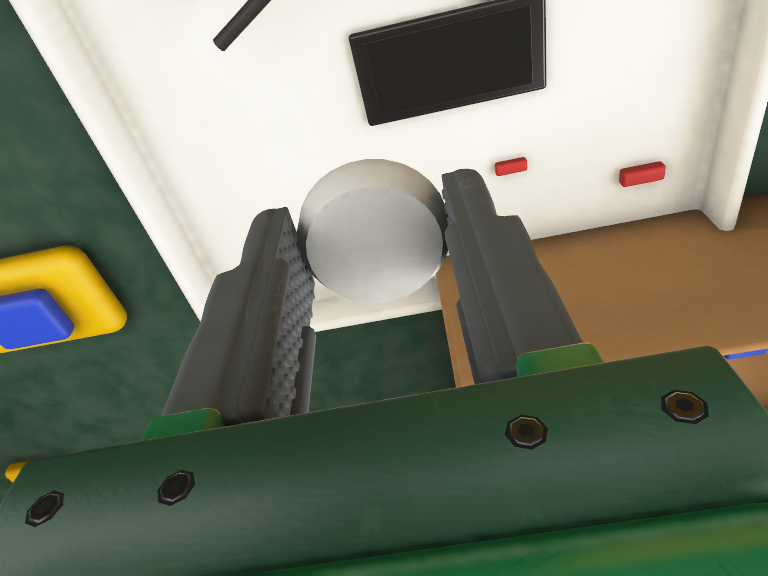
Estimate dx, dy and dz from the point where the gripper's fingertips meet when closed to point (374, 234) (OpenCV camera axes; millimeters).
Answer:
(0, 2, -11)

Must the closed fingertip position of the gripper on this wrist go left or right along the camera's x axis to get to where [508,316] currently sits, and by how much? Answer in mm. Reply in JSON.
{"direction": "right", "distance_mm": 25}

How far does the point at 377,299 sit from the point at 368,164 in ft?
0.132

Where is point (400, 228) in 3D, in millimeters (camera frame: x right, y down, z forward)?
(4, -16, 141)

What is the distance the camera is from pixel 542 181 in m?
0.578

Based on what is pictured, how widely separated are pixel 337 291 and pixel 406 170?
0.133 ft

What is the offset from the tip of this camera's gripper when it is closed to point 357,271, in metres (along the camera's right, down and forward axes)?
(-0.005, 0.012, -0.004)

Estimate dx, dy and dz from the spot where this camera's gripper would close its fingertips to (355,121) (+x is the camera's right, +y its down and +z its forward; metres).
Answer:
(-0.026, -0.152, 0.375)

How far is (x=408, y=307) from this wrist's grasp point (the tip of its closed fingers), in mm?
476

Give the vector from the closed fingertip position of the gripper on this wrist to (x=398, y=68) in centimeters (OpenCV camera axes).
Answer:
(1.7, -18.9, 33.5)

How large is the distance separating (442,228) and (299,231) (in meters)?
0.040

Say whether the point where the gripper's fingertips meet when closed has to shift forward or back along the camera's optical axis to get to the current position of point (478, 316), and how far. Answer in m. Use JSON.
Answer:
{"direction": "back", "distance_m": 0.059}

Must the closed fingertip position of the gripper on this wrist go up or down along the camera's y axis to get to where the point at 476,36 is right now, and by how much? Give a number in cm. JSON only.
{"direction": "up", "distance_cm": 21.2}

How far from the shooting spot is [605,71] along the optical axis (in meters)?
0.505

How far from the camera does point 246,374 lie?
9.4 cm

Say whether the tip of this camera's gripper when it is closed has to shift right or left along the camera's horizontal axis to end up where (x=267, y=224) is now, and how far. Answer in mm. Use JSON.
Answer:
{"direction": "left", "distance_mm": 28}

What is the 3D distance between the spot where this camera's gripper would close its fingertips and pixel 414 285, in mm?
20

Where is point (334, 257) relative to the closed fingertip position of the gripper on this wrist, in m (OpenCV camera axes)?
(-0.011, 0.008, -0.007)

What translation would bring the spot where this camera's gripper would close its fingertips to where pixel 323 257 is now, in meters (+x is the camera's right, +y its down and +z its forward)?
(-0.014, 0.008, -0.007)

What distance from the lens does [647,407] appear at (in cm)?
6.0
